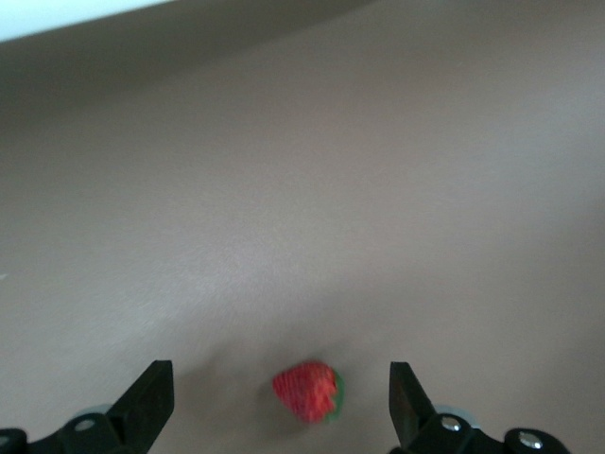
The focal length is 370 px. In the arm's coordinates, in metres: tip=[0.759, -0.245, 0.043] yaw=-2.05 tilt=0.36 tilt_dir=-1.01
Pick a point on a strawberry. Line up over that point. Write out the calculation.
Strawberry: pixel (309, 388)
Where the gripper would land: (271, 356)
Offset right in the image: about 0.020 m
Offset up in the image: about -0.015 m
Image right, in the arm's axes = (cos(yaw), sin(yaw)) = (cos(-2.05), sin(-2.05)) = (-0.461, -0.887)
Image up, in the arm's axes = (-sin(yaw), cos(yaw)) = (0.887, -0.461)
Move = offset right * image right + offset up * image up = 0.020 * (-0.461, -0.887) + (-0.015) * (0.887, -0.461) = (-0.023, -0.011) m
New position = tip + move = (0.759, -0.245) + (-0.023, -0.011) = (0.736, -0.256) m
Length of the move = sqrt((-0.023)^2 + (-0.011)^2) = 0.025 m
Lined up already (within 0.02 m)? 0.025 >= 0.02, so no
